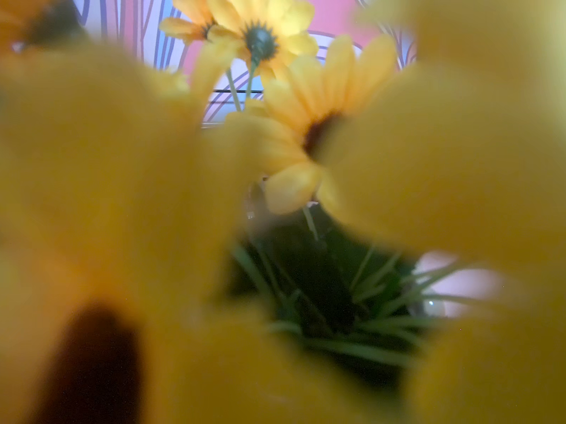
distance camera to the spot at pixel (441, 379) = 0.046 m
distance between the spot at pixel (466, 389) and the spot at pixel (491, 406) = 0.027 m
depth to the spot at pixel (466, 389) = 0.042 m
depth order the spot at pixel (111, 24) vs the spot at pixel (442, 392) - farther = the spot at pixel (111, 24)
